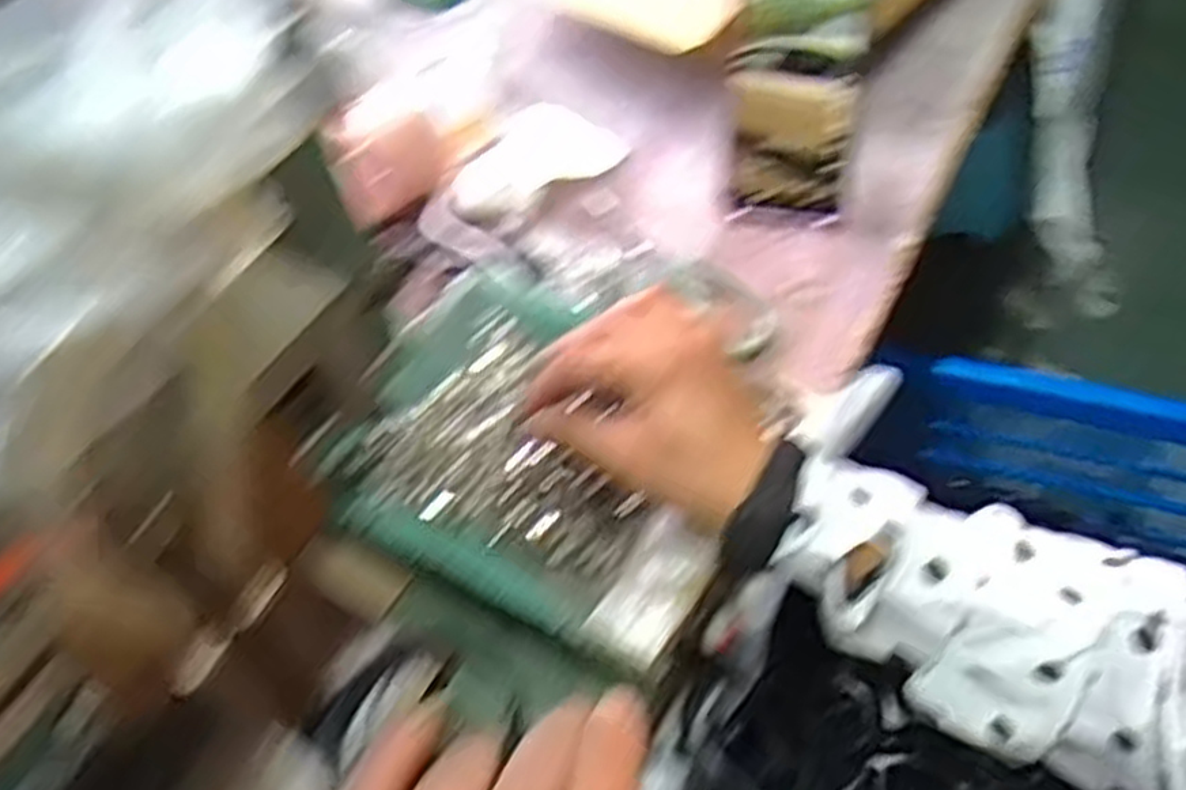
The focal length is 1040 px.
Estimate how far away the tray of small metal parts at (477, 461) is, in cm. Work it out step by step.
Edge pixels: (379, 374), (716, 577)
Real span: about 18.4 cm
Apparent span = sqrt((716 - 379)^2 + (577 - 374)^2) = 393 px
Distance = focal length * real span / apparent span = 1040 * 18.4 / 393 = 48.7 cm
